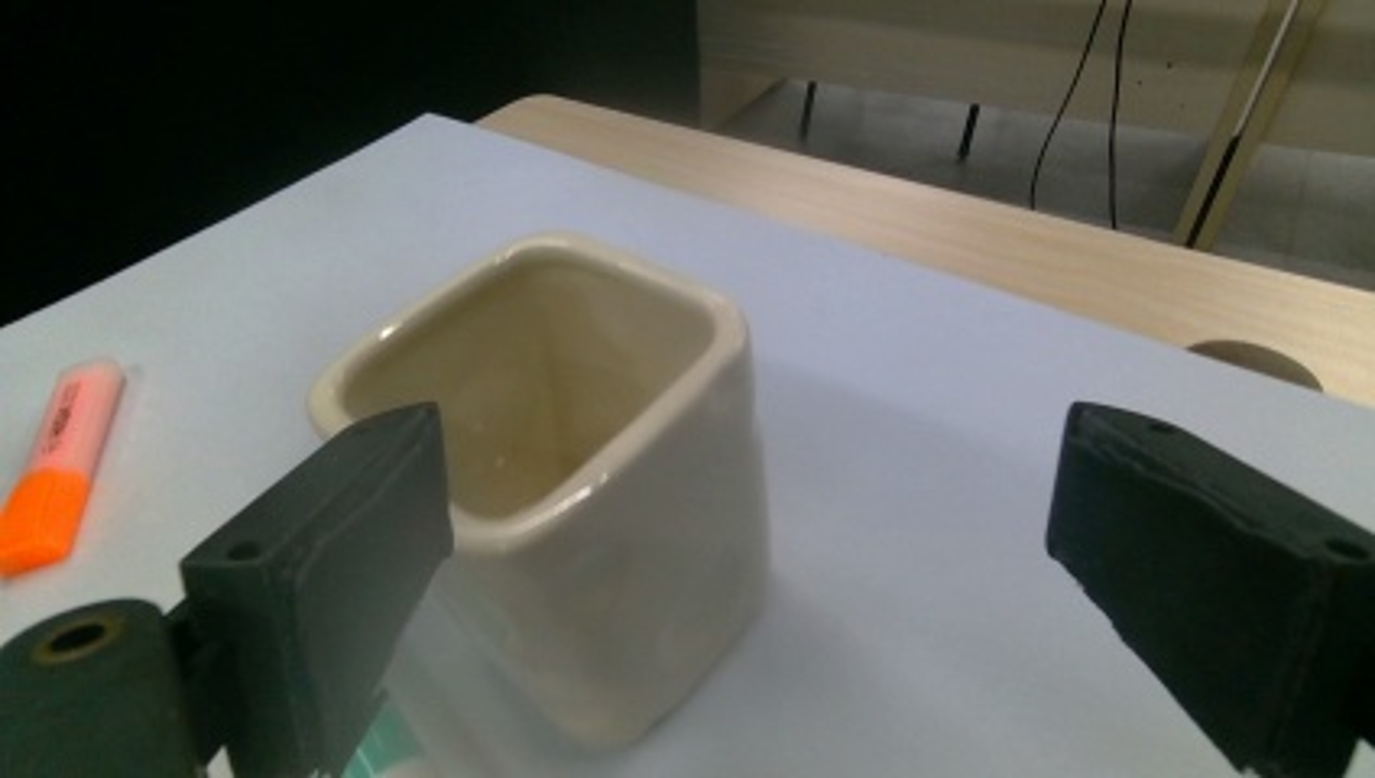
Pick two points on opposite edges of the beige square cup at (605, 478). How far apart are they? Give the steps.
Actual size ≈ 12.3 cm
Endpoints: (460, 274), (725, 647)
Apparent size = sqrt((725 - 460)^2 + (647 - 274)^2) = 458 px
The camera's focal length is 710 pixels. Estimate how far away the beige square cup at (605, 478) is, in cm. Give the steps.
Depth = focal length * actual size / apparent size = 710 * 12.3 / 458 = 19.1 cm
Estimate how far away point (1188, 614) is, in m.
0.074
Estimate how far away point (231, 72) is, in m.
0.593
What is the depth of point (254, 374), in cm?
34.0
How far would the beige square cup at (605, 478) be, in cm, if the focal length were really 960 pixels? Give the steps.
Depth = focal length * actual size / apparent size = 960 * 12.3 / 458 = 25.8 cm
